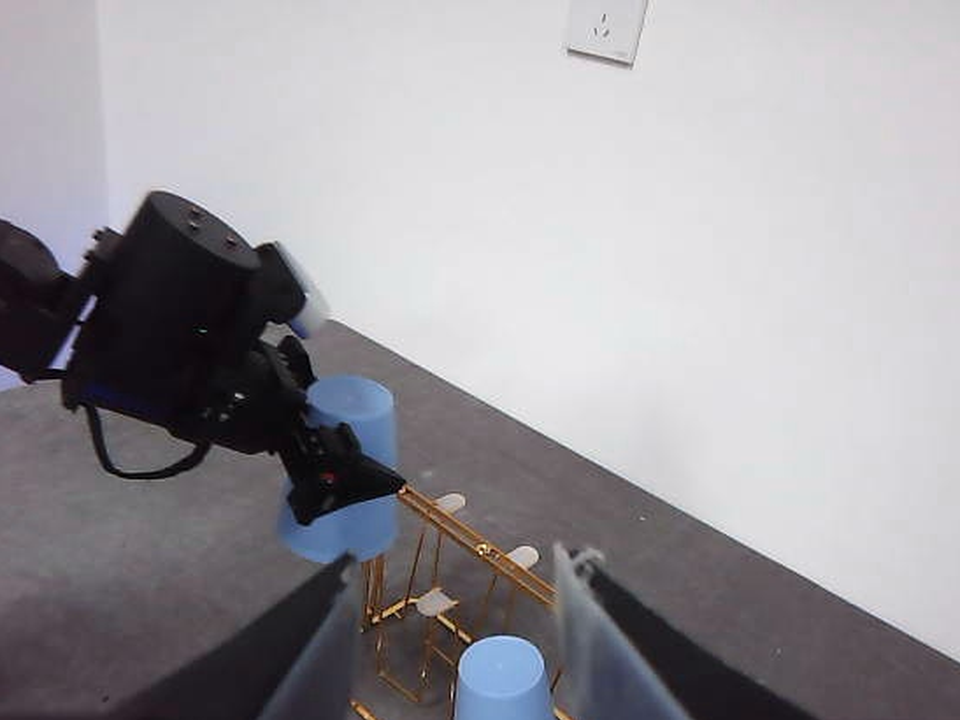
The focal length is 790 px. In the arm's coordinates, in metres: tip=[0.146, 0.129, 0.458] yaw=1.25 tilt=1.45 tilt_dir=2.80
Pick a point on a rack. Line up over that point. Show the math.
Rack: at (427, 606)
Going straight down, the gripper lands: below the image
Gap right in the image ~ 0.030 m
Gap up in the image ~ 0.326 m
Image right, in the arm's axes = (cos(yaw), sin(yaw)) = (cos(1.25), sin(1.25)) = (0.315, 0.949)
Image up, in the arm's axes = (-sin(yaw), cos(yaw)) = (-0.949, 0.315)
Move = gap right * image right + gap up * image up = 0.030 * (0.315, 0.949) + 0.326 * (-0.949, 0.315) = (-0.300, 0.131) m
Target = tip + move = (0.146, 0.129) + (-0.300, 0.131) = (-0.154, 0.260) m
Distance to move = sqrt((-0.300)**2 + 0.131**2) = 0.327 m
Lined up before moving (within 0.02 m)? 0.327 >= 0.02, so no
